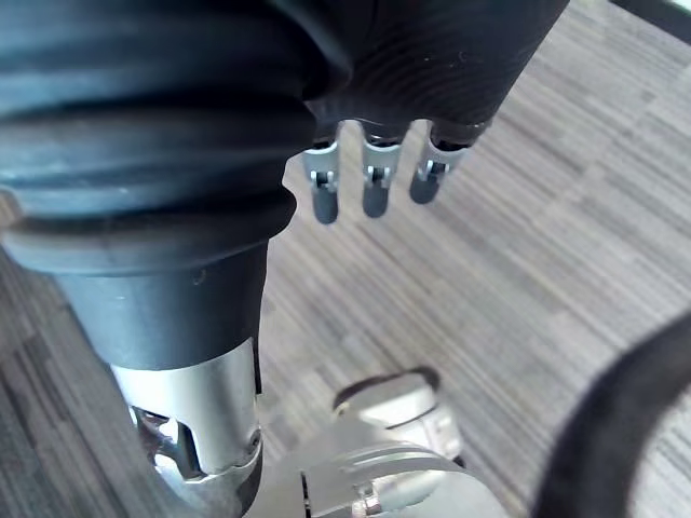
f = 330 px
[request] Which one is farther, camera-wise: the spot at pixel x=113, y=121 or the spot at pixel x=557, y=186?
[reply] The spot at pixel x=557, y=186 is farther.
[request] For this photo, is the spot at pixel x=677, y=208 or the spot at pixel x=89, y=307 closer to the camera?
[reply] The spot at pixel x=89, y=307 is closer.
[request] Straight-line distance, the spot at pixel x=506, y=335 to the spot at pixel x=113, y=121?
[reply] Close to 60 cm.
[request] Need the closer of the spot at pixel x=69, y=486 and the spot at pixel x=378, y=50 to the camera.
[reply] The spot at pixel x=378, y=50 is closest.
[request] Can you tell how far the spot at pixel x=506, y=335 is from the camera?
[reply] 54 cm or so.
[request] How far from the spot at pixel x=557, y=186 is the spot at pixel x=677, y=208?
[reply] About 19 cm apart.
